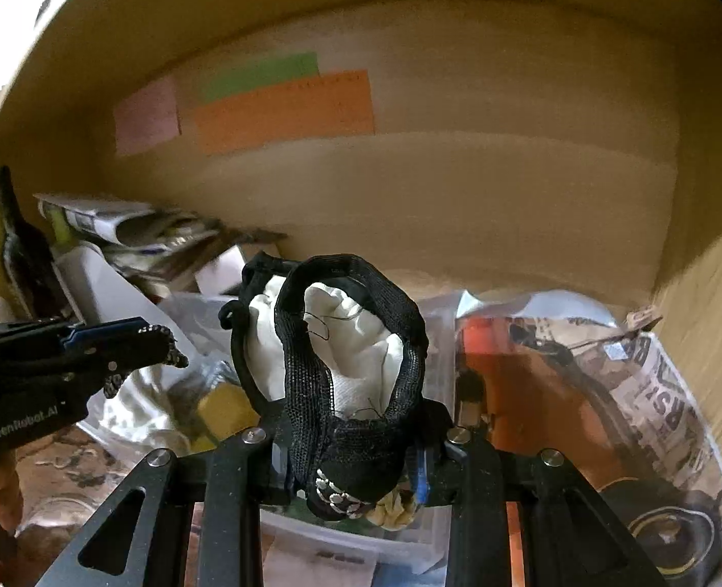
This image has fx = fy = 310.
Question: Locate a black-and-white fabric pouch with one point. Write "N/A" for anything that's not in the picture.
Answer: (346, 350)

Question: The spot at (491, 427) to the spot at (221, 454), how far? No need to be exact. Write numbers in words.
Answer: Twenty-one centimetres.

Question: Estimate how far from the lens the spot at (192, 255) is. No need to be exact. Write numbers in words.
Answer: Thirty centimetres.

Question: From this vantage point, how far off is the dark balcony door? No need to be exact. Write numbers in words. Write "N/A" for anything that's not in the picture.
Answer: N/A

